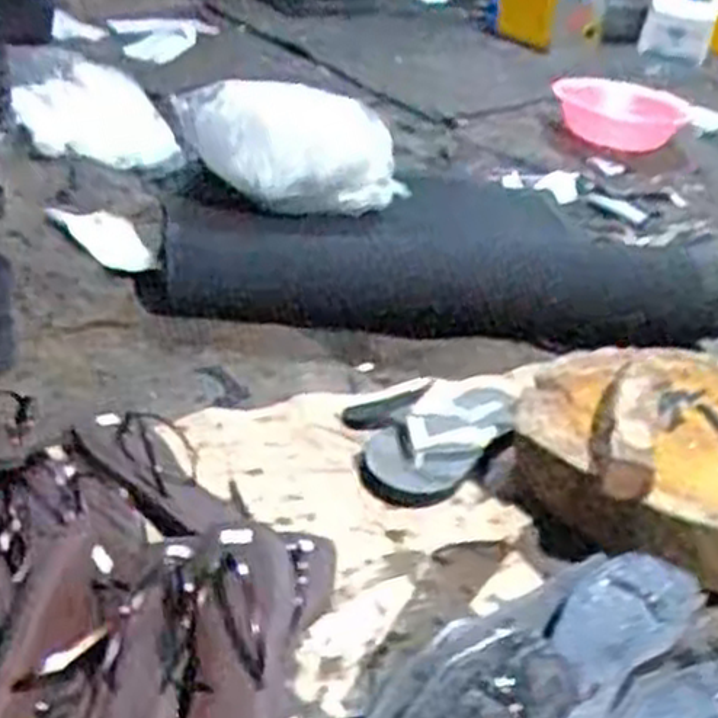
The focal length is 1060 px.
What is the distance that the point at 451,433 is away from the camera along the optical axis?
1.162m

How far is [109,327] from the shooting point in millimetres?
1346

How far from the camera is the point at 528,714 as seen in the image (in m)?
0.772

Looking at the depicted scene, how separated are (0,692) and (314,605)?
0.917 ft

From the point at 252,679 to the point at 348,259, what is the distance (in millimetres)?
957

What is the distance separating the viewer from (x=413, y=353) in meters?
1.430

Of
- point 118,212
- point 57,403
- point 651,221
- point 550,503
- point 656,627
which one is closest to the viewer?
point 656,627

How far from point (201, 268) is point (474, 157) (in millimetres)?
756

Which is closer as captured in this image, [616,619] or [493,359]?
[616,619]

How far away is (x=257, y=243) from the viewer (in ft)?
5.457

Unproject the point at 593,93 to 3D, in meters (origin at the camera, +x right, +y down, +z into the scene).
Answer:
(0.524, -0.592, 2.337)

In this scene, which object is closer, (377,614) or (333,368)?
(377,614)

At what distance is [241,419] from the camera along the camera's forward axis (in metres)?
1.183

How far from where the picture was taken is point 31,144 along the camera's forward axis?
1.818 m

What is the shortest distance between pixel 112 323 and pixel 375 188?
0.574 meters

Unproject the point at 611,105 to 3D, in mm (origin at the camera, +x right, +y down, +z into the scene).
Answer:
(561, -564, 2333)

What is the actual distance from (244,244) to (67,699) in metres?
0.956

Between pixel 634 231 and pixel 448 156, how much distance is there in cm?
42.4

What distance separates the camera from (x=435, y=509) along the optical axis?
1097 millimetres

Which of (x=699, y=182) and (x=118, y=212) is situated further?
(x=699, y=182)

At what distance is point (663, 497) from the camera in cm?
98.4

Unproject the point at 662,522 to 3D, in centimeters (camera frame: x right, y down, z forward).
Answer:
(27.6, 14.8, 98.6)

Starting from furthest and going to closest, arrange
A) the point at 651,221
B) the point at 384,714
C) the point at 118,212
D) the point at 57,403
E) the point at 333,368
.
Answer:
1. the point at 651,221
2. the point at 118,212
3. the point at 333,368
4. the point at 57,403
5. the point at 384,714
